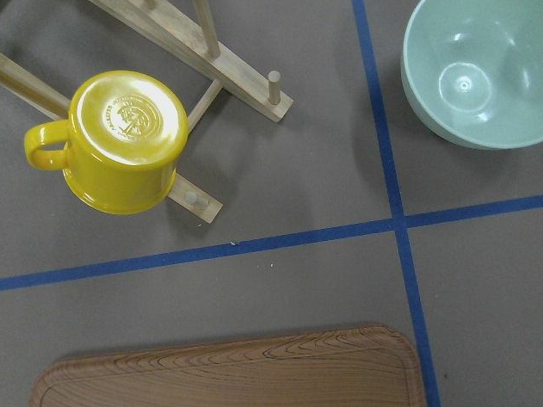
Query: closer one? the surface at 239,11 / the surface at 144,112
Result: The surface at 144,112
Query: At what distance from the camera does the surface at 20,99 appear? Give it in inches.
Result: ~13.5 in
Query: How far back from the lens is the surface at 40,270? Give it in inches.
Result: ~12.9 in
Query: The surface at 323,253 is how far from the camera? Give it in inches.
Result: ~12.8 in
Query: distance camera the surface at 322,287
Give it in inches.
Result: ~12.7 in
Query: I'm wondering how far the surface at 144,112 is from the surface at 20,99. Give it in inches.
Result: ~7.1 in
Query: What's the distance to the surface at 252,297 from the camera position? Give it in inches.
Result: ~12.7 in
